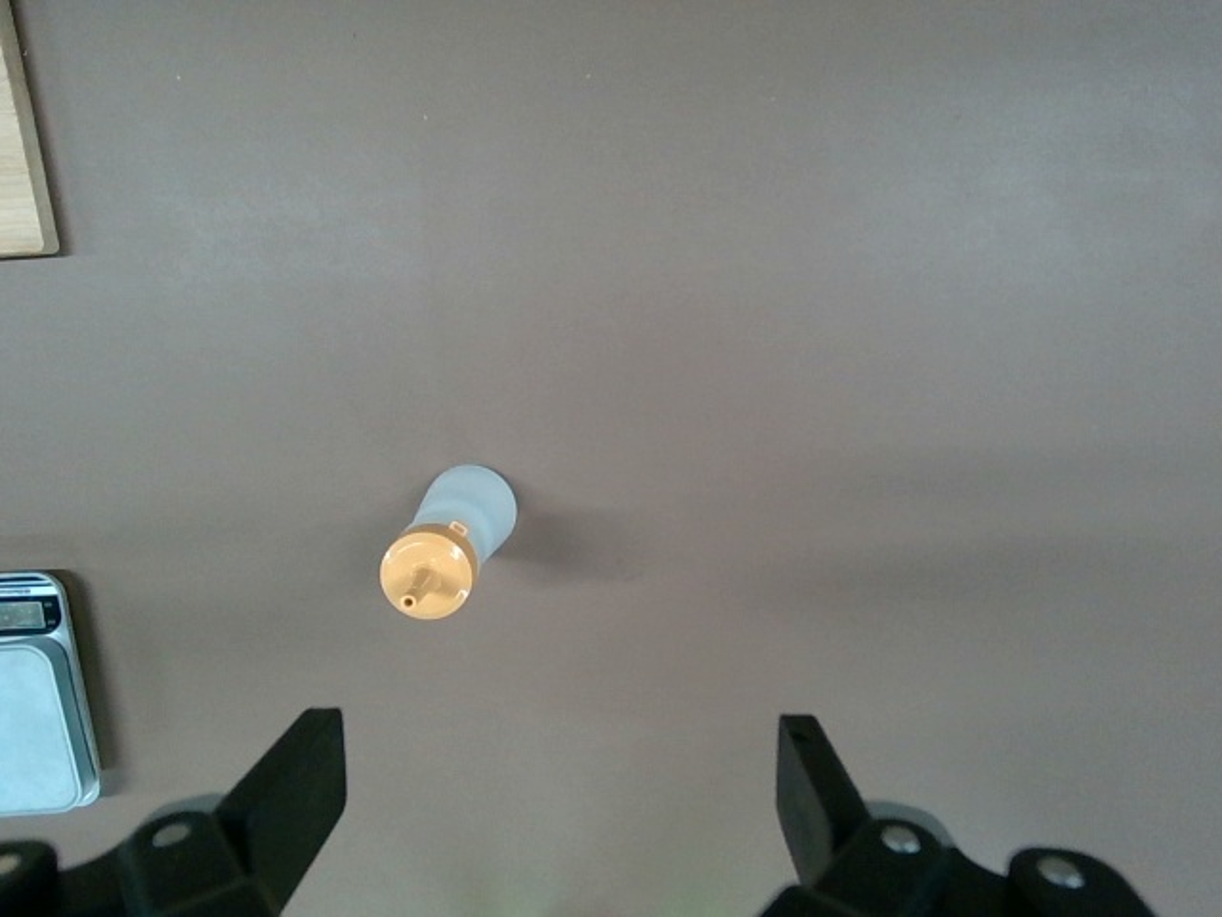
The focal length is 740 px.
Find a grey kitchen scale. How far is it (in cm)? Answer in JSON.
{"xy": [48, 749], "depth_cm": 58.3}
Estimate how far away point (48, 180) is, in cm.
53.1
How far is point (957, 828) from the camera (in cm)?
62.9
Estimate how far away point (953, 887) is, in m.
0.099
